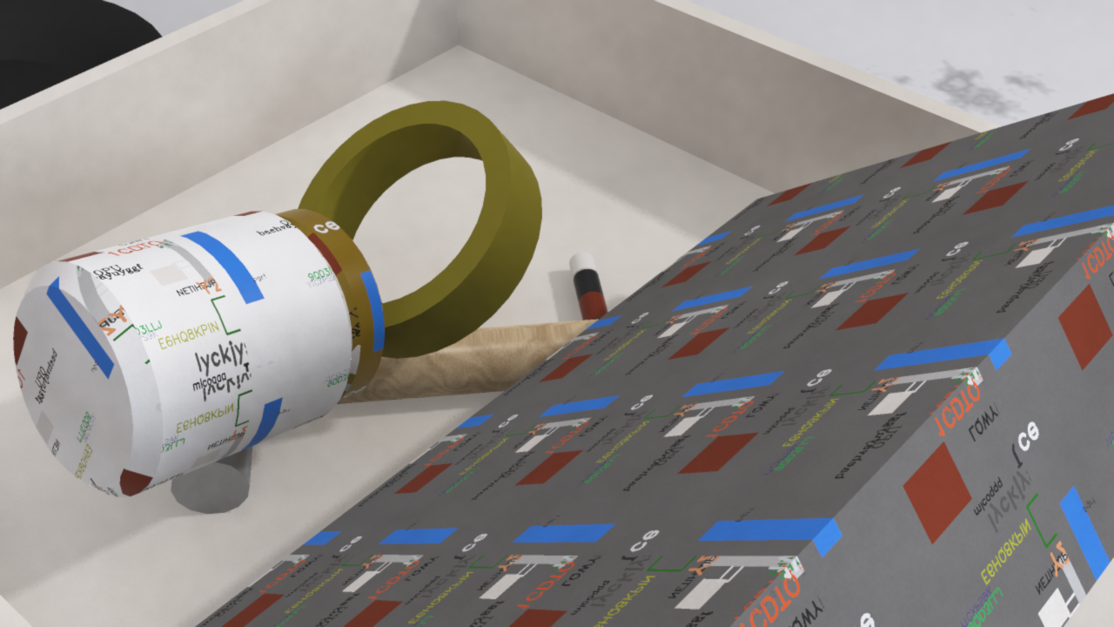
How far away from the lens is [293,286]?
0.433 m

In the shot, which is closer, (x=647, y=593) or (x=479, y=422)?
(x=647, y=593)

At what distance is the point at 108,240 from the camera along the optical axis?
1.971ft

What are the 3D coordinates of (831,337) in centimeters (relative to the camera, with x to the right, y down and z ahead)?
(6.9, 0.6, 33.9)

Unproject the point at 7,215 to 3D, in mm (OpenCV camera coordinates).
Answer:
(-227, -41, 562)

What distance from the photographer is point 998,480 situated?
0.903 feet

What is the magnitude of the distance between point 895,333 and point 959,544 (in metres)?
0.067

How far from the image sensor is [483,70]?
2.336 ft

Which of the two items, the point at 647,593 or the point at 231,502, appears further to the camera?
the point at 231,502

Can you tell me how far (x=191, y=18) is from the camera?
0.759m

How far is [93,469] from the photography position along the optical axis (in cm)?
41.7

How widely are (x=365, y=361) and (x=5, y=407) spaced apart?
0.159 metres

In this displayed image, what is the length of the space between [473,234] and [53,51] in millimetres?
357

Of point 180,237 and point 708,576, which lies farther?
point 180,237

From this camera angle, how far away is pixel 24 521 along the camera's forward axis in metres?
0.478

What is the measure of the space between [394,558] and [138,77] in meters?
0.314

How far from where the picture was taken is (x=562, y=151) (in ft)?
2.149

